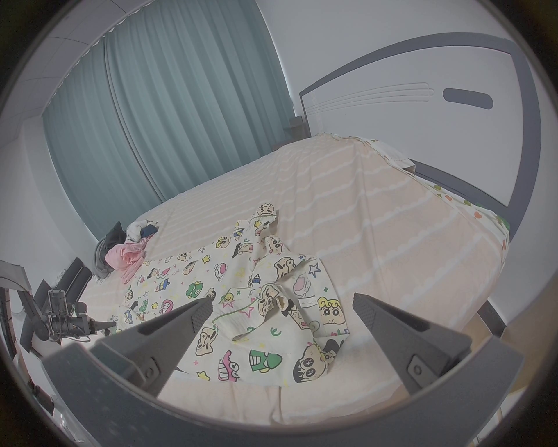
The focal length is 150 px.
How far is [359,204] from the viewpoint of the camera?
312mm

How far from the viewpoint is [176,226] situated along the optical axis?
2.149 feet

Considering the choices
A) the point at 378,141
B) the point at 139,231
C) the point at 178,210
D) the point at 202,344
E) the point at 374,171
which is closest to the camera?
the point at 202,344

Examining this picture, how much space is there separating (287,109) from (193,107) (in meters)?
0.977

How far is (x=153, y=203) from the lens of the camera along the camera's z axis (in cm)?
146.5

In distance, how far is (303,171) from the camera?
1.643 feet

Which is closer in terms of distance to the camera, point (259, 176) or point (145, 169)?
point (259, 176)

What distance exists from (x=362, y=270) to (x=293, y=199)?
29.0cm

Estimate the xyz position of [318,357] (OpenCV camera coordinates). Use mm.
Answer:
(45, 153, 134)

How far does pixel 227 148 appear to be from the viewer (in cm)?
142.5

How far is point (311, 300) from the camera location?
0.698 ft

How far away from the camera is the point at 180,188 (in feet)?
4.903

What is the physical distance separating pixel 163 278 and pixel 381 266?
52.2cm

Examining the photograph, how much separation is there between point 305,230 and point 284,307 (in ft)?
0.595

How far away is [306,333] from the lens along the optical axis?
157mm

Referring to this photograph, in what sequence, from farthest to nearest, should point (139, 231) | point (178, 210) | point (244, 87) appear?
point (244, 87)
point (178, 210)
point (139, 231)

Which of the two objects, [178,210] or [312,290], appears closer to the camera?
[312,290]

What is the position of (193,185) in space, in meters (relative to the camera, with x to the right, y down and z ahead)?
(-0.960, -0.420, 1.519)

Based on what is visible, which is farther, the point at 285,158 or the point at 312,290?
the point at 285,158

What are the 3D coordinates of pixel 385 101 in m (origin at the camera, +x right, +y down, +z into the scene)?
(0.412, -0.468, 0.398)

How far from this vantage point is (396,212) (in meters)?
0.270

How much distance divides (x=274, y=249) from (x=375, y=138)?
670 millimetres

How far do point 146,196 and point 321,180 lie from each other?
6.416 ft
